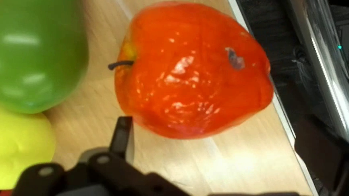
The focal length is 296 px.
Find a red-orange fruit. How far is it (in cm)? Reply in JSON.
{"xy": [191, 69], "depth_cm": 13.7}
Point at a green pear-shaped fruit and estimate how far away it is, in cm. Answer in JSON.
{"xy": [25, 49], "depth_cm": 14.9}
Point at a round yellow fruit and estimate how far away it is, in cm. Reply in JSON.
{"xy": [5, 146], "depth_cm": 18.9}
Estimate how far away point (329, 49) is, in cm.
20.6
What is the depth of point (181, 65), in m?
0.137
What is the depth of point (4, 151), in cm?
18.8
